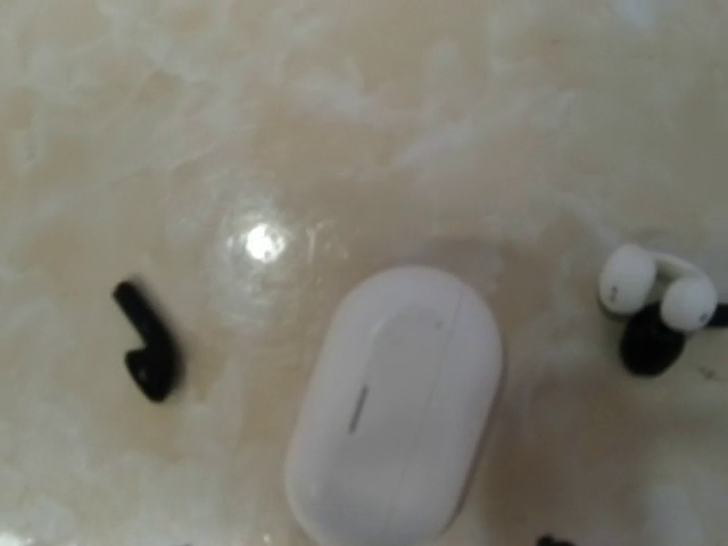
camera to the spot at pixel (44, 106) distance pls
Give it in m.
0.157 m
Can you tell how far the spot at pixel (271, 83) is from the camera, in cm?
15.2 cm
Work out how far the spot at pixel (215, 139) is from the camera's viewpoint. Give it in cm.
15.1 cm
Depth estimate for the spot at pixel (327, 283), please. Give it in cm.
14.4 cm
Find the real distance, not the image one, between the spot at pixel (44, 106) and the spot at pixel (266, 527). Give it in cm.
13.5 cm
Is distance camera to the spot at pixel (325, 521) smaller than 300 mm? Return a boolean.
true
